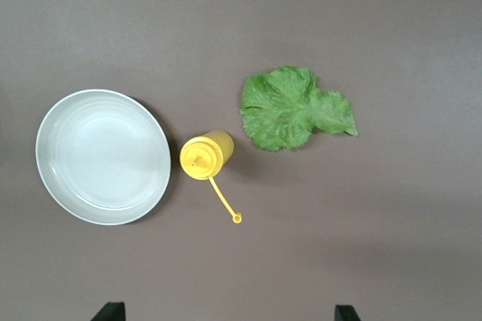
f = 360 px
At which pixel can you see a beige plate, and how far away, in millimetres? (102, 156), 531 millimetres
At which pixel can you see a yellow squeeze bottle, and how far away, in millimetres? (206, 156), 377 millimetres
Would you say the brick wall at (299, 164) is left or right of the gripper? I don't see the brick wall anywhere in the frame.
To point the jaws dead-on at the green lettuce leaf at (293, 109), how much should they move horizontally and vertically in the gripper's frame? Right: 65 millimetres / up: 123 millimetres.
